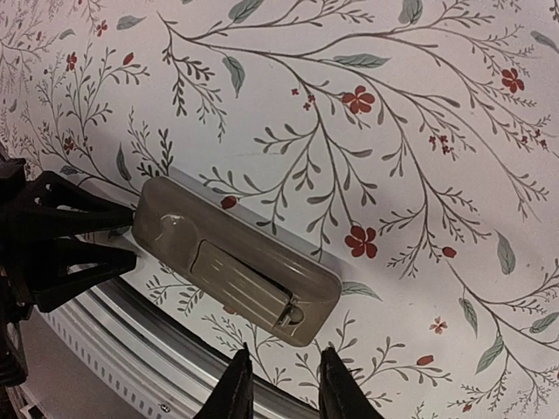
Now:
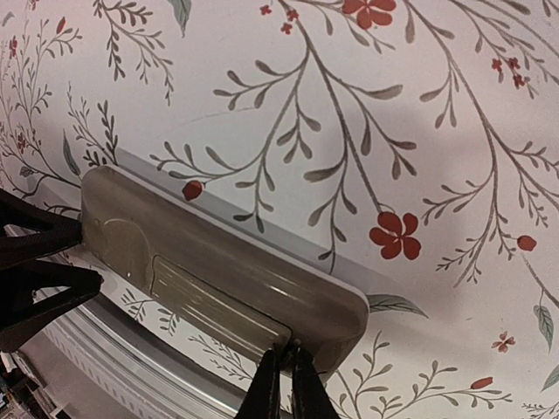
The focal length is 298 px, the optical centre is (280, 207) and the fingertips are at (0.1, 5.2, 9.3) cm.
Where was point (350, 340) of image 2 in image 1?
[328, 306]
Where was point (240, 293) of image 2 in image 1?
[260, 265]
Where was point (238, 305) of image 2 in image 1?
[257, 276]
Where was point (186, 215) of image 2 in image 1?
[227, 217]
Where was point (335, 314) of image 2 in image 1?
[320, 286]
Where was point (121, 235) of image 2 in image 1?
[175, 226]
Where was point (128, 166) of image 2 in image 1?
[179, 180]
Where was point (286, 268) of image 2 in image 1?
[291, 255]
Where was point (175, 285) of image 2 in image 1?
[212, 263]
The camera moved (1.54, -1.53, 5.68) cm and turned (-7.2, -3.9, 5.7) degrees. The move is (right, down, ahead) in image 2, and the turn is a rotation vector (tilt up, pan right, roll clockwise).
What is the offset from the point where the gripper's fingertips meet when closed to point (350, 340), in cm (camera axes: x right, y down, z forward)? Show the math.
Same point in image 1: (328, 306)
Lens distortion: too large to triangulate
Depth ≈ 8.9 cm
Right of the camera ≈ 2.3 cm
Down from the camera ≈ 4.4 cm
Offset = (right, down, depth) − fingertips = (2.3, 4.4, 8.9) − (0.1, 5.2, 9.3) = (2.2, -0.8, -0.4) cm
Between the fingers? maybe
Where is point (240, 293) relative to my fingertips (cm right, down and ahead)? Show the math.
Same point in image 1: (260, 265)
Lens distortion: small
Without the rotation = (260, 265) rotated by (7.2, 3.9, -5.7) degrees = (284, 228)
Shift in y = 228 − 293 = -65 px
Pixels from centre = 228 − 207 = 21 px
Depth = (focal length × move down − pixels from centre × move ahead) ÷ shift = (298 × (-1.53) − 21 × 5.68) ÷ (-65) = (-455.94 − 119.28) ÷ (-65) = -575.22 ÷ (-65) = 8.8 cm
Right of the camera = (x − centre x) × depth ÷ focal length = (240 − 280) × 8.8 ÷ 298 = -1.2 cm
Down from the camera = (y − centre y) × depth ÷ focal length = (293 − 207) × 8.8 ÷ 298 = 2.5 cm
Offset = (right, down, depth) − fingertips = (-1.2, 2.5, 8.8) − (0.1, 5.2, 9.3) = (-1.3, -2.7, -0.5) cm
Between the fingers? no
